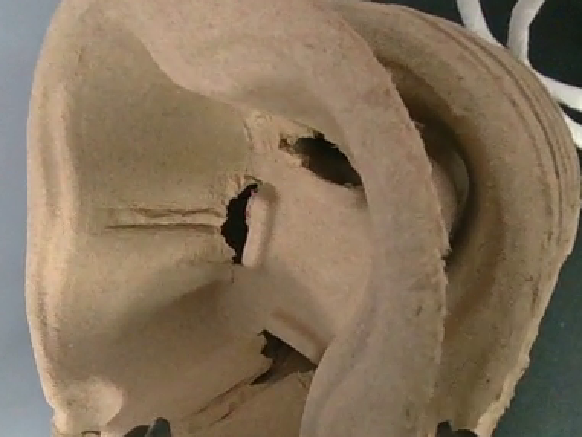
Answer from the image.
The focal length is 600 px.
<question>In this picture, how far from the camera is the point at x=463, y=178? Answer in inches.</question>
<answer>3.7 inches</answer>
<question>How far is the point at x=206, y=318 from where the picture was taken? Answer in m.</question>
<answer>0.144 metres</answer>
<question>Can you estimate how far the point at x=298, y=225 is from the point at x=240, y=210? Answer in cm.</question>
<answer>2.4 centimetres</answer>
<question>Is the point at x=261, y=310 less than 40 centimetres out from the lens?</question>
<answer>Yep</answer>
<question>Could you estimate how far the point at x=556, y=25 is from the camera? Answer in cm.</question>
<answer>16.0 centimetres</answer>
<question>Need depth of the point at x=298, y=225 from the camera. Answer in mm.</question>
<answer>132 millimetres</answer>
